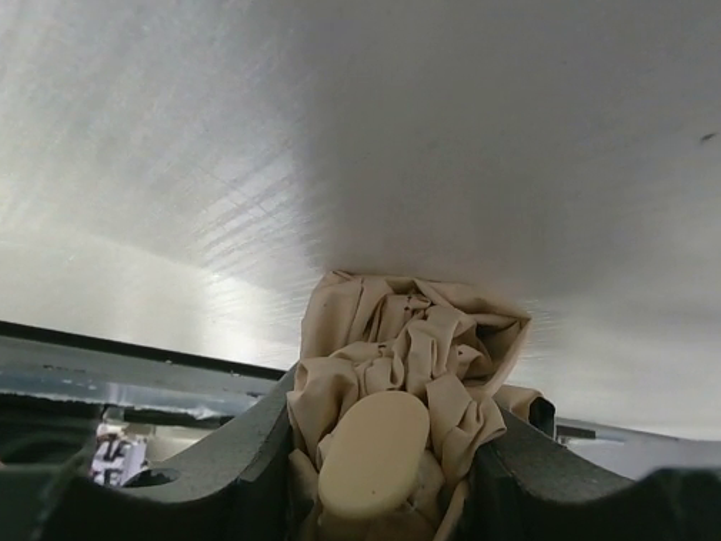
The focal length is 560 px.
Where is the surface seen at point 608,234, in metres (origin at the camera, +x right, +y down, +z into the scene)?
(0.039, -0.006, 0.087)

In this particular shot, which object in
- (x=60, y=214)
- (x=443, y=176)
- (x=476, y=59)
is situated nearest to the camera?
(x=476, y=59)

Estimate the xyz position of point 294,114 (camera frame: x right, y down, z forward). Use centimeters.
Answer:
(-0.8, -1.8, 6.6)

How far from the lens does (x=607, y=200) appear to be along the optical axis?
77 millimetres

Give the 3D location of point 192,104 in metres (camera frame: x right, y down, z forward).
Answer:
(-0.020, -0.019, 0.067)

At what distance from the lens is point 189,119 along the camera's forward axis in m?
0.070

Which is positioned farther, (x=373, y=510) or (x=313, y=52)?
(x=373, y=510)

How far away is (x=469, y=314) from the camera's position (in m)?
0.112

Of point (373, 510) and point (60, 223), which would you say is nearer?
point (373, 510)

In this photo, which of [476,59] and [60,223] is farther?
[60,223]

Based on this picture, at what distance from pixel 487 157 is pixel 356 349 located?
47mm

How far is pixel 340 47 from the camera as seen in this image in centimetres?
5.5

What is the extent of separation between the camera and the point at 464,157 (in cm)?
7.1

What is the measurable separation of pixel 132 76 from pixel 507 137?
1.68 inches

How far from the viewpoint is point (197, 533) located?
0.167 ft

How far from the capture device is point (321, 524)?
84 millimetres

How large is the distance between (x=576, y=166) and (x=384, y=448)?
0.164 feet

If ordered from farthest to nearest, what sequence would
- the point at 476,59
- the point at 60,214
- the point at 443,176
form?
the point at 60,214, the point at 443,176, the point at 476,59

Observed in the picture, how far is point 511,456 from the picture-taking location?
0.283 ft

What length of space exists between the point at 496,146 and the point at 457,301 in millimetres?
49

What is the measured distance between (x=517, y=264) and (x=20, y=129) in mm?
81

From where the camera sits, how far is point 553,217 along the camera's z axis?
0.084 metres

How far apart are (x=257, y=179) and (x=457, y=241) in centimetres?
3.5
